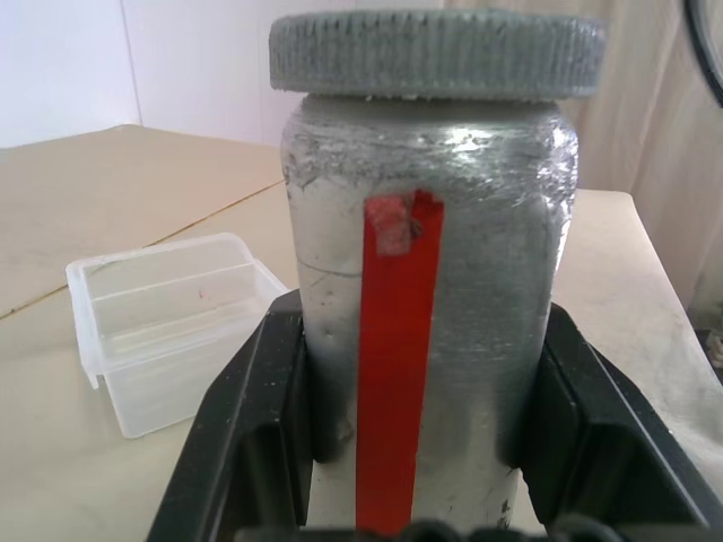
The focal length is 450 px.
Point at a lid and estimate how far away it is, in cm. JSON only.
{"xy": [437, 51], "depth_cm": 5.4}
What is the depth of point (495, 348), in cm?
6.2
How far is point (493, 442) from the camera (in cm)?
7.1
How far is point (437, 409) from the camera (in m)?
0.065
